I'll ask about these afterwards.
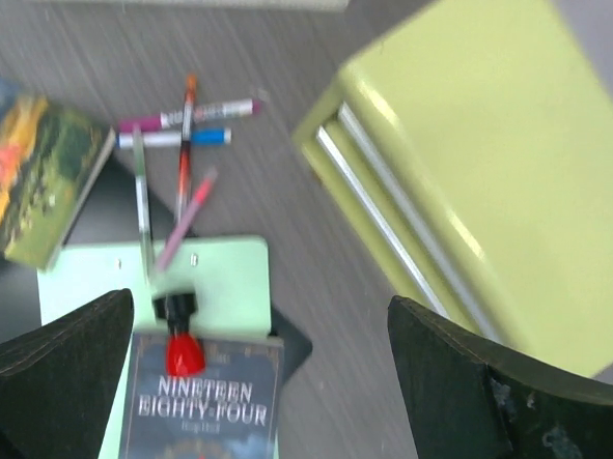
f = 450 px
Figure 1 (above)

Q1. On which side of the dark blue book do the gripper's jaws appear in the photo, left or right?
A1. Right.

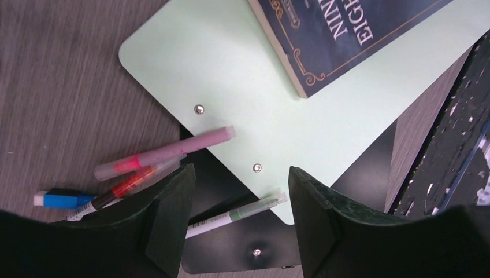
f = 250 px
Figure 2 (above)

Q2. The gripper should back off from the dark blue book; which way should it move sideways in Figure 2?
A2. Left.

